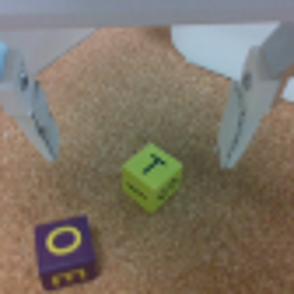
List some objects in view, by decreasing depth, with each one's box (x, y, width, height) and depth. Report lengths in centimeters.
1. yellow-green letter cube: [122, 144, 60, 70]; 27.6 cm
2. purple letter cube: [35, 217, 63, 73]; 23.5 cm

